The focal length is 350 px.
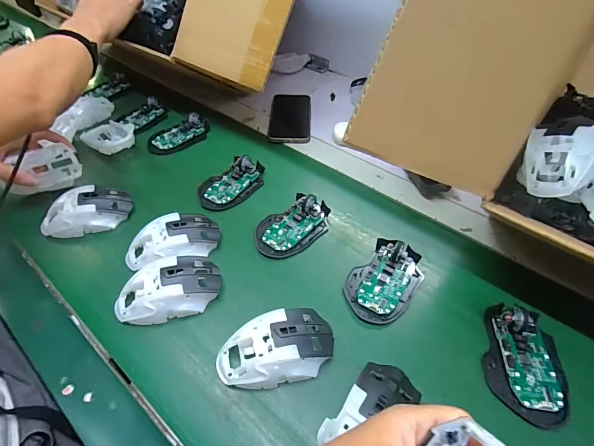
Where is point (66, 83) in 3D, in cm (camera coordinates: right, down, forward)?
(-27.8, -16.8, 41.9)

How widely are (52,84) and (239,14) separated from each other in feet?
1.015

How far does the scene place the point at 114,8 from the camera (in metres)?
0.554

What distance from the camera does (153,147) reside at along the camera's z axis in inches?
23.54

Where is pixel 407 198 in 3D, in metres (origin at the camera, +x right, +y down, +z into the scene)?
(0.165, -0.036, 0.520)

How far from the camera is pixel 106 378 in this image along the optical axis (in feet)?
1.121

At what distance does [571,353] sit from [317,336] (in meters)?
0.258

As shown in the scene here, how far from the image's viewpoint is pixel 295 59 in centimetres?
81.6

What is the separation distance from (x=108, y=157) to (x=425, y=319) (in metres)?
0.540

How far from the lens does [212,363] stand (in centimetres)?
34.8

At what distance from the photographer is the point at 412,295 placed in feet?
1.326

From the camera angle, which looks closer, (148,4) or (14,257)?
(14,257)

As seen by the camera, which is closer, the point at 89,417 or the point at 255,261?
the point at 89,417

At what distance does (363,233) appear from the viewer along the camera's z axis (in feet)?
1.548

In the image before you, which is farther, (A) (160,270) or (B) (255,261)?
(B) (255,261)

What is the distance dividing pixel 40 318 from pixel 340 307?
334 millimetres

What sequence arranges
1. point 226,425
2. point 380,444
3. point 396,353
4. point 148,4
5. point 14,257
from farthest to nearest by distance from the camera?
point 148,4
point 14,257
point 396,353
point 226,425
point 380,444

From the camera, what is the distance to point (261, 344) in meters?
0.331

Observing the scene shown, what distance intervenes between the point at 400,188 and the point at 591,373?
0.308m

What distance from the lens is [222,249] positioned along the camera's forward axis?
446 millimetres

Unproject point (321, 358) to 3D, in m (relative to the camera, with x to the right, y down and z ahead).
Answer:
(0.025, 0.134, 0.345)

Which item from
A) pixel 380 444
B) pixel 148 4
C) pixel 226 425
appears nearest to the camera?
pixel 380 444

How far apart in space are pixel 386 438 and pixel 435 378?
0.618ft
